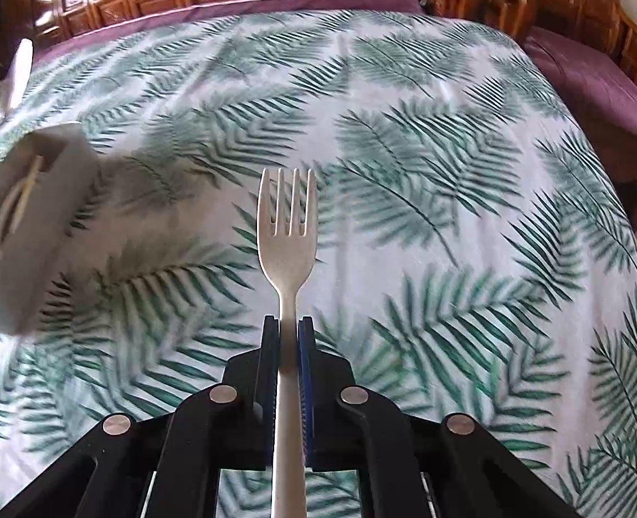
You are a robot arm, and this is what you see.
Seen from the camera, of point (x=136, y=310) and point (x=64, y=80) the further one is point (x=64, y=80).
The z-distance from the camera to point (x=80, y=333) is 19.9 cm.
Checking point (x=343, y=84) against point (x=525, y=329), the one with less depth is point (x=525, y=329).
Looking at point (x=363, y=125) and point (x=9, y=328), the camera sits closer to point (x=9, y=328).
The vector from point (x=64, y=80) to point (x=136, y=310) has a length of 58.2 cm.
Point (x=9, y=328) and point (x=363, y=125) sit about 36.4 cm from each other.
